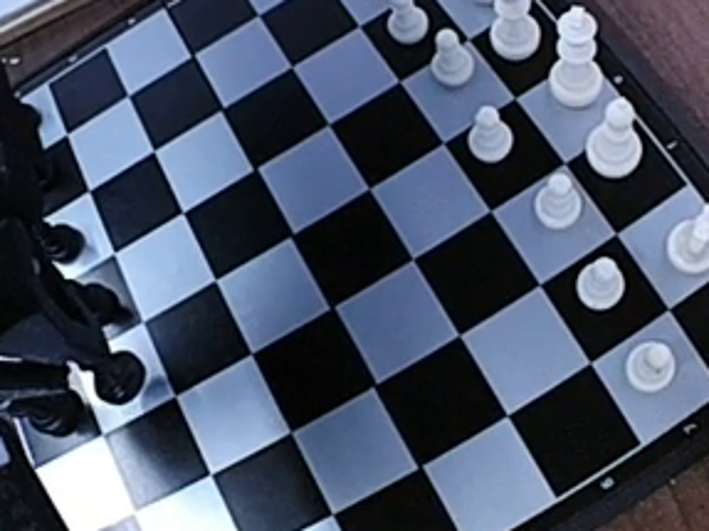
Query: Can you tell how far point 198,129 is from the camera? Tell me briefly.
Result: 32.5 centimeters from the camera.
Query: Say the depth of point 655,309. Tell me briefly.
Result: It's roughly 26.8 centimeters from the lens.
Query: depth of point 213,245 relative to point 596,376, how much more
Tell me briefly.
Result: Around 4.2 centimeters deeper.
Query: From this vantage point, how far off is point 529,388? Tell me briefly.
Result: That's 27.0 centimeters.
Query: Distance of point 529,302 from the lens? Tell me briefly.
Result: Around 27.8 centimeters.
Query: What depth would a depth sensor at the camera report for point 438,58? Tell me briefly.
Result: It's 30.1 centimeters away.
